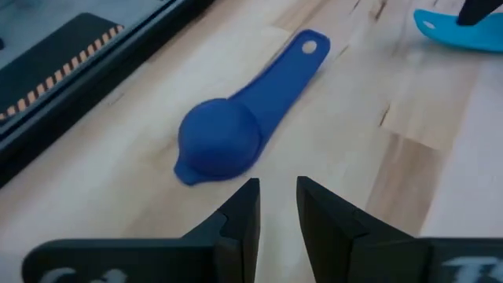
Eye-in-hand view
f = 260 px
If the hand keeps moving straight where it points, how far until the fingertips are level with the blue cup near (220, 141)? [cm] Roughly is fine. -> 3
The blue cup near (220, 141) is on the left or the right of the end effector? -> left
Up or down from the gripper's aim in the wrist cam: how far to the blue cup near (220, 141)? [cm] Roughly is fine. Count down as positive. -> -1
